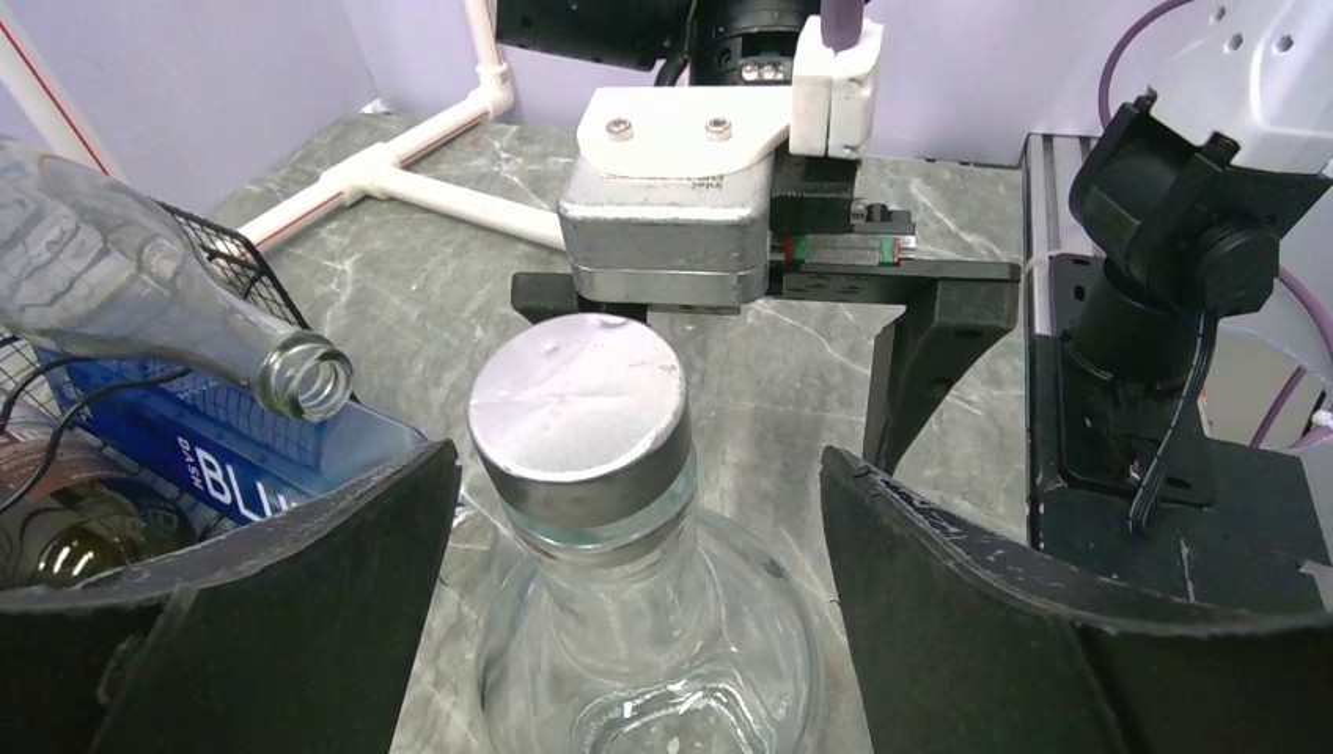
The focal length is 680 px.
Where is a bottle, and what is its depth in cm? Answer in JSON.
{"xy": [649, 651], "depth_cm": 13.5}
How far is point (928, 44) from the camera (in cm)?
57.6
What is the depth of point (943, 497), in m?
0.355
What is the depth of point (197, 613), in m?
0.067
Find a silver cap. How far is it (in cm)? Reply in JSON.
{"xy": [580, 396], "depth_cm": 10.1}
